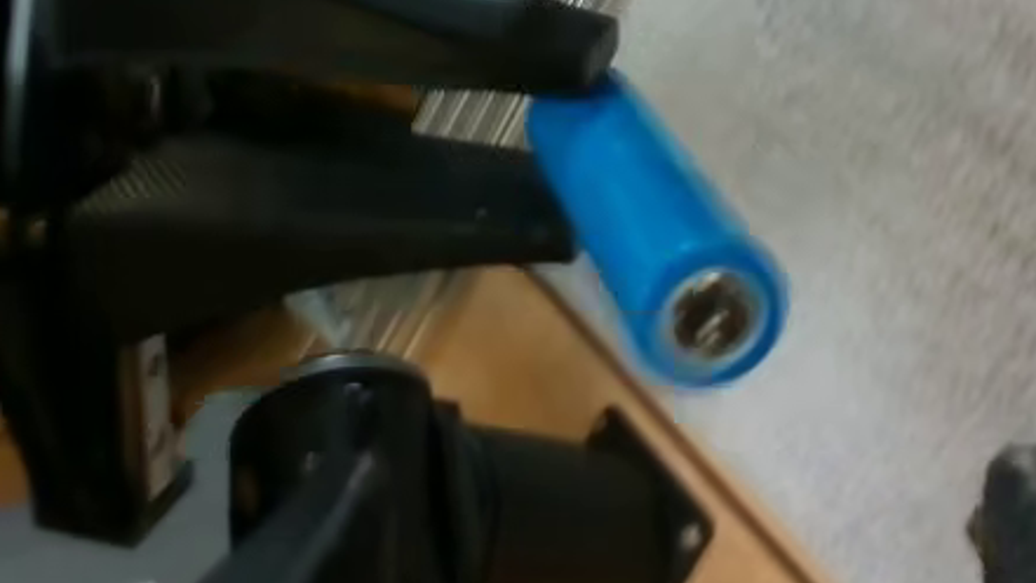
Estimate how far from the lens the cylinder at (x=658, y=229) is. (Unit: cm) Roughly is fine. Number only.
16

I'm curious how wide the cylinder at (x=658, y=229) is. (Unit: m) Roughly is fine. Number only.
0.02

